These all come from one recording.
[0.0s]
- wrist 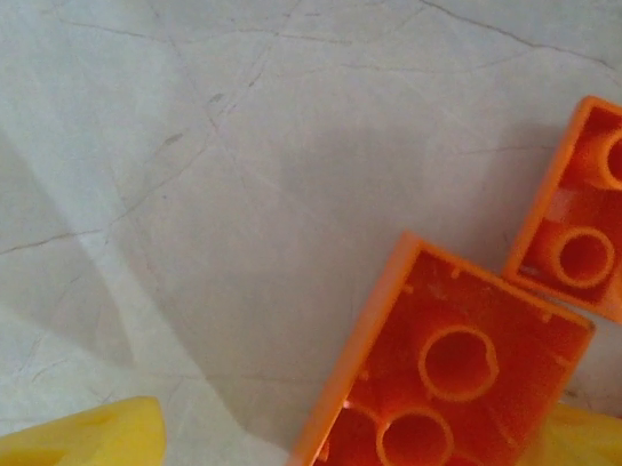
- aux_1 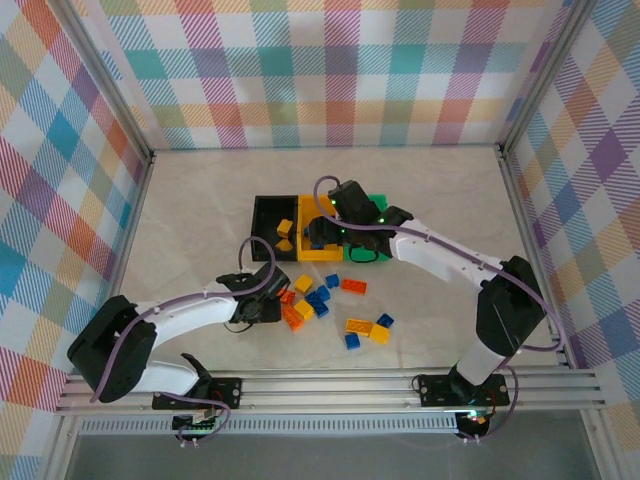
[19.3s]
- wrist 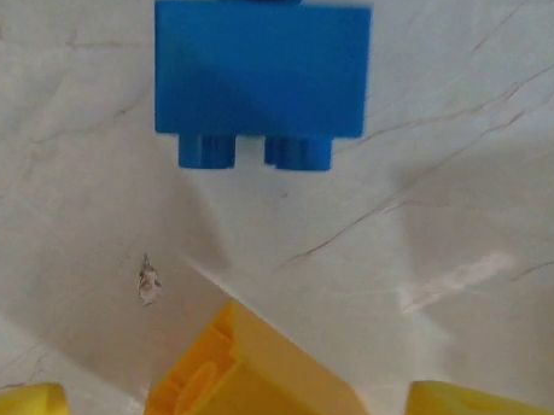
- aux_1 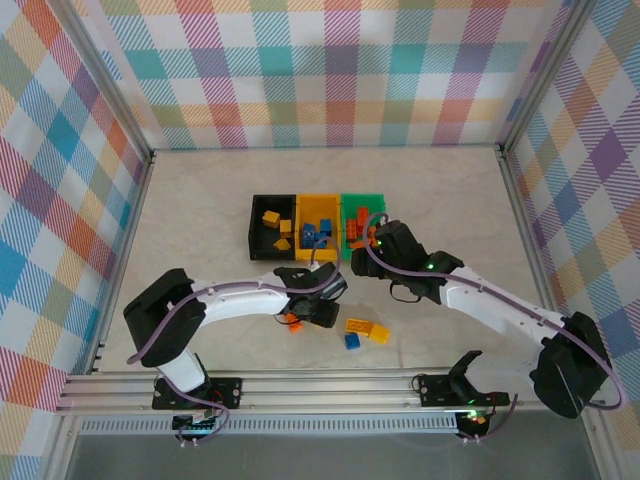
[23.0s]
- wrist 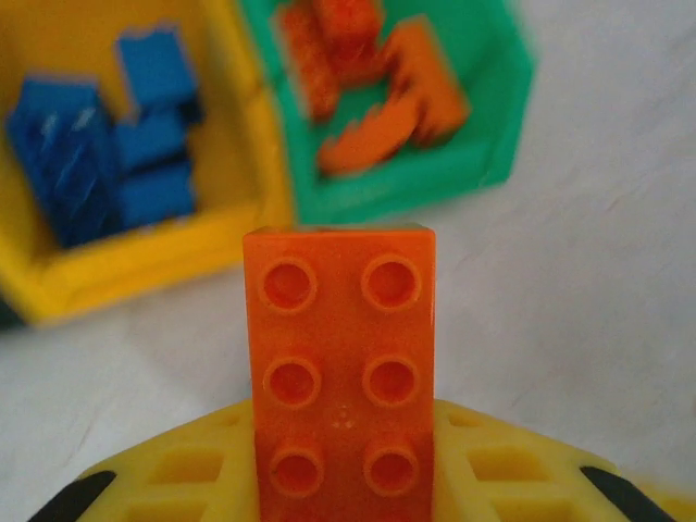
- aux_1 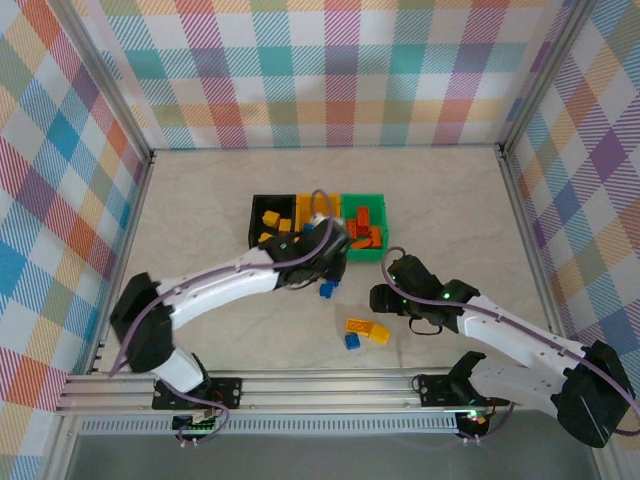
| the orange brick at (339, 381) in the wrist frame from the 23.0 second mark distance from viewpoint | 6.9 centimeters. |
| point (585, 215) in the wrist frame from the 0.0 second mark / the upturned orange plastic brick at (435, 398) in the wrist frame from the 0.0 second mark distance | 4.0 centimeters. |
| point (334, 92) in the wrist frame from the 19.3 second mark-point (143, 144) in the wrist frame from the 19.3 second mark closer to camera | Point (334, 92) in the wrist frame from the 19.3 second mark. |
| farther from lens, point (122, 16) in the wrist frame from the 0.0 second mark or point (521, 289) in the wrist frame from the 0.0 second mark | Point (122, 16) in the wrist frame from the 0.0 second mark. |
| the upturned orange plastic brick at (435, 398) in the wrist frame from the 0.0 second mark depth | 7.4 centimeters. |
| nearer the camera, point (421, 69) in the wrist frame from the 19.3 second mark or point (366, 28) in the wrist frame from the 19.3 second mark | Point (366, 28) in the wrist frame from the 19.3 second mark. |
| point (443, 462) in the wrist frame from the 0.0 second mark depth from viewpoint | 7.2 centimeters. |
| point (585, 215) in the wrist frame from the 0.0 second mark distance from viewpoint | 7.3 centimeters. |
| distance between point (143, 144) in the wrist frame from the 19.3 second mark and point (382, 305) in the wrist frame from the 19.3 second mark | 6.5 centimeters. |
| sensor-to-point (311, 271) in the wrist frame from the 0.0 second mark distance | 9.4 centimeters. |
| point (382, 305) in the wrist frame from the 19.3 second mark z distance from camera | 11.1 centimeters. |
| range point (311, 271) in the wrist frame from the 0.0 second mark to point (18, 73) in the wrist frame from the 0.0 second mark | 7.3 centimeters. |
